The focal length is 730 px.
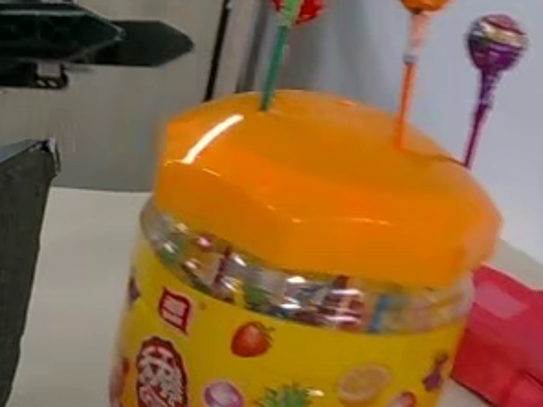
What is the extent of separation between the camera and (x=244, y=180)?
0.266m

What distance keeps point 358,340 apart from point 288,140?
7.9cm

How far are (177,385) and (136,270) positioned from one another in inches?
1.87

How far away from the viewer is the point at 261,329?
0.263 meters

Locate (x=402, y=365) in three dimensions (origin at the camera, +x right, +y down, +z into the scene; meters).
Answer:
(0.048, 0.059, 0.275)

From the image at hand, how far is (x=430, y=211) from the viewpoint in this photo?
10.32 inches

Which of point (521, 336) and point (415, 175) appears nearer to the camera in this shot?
point (415, 175)

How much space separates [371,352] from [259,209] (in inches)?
2.58

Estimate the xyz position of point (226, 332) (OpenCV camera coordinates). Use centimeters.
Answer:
(-1.6, 4.6, 26.7)

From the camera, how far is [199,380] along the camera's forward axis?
0.276 meters

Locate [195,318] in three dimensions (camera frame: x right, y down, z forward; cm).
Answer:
(-2.8, 4.1, 27.0)

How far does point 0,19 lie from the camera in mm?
394

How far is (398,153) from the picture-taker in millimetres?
286

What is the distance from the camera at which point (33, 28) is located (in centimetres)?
39.7

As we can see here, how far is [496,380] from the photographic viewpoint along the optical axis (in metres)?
0.533

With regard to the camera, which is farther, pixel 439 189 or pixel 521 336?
pixel 521 336

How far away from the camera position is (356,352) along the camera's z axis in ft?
0.871

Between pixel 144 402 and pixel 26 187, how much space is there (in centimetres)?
21.7

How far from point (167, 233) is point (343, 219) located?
70 mm

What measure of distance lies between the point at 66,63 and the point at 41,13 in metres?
0.034
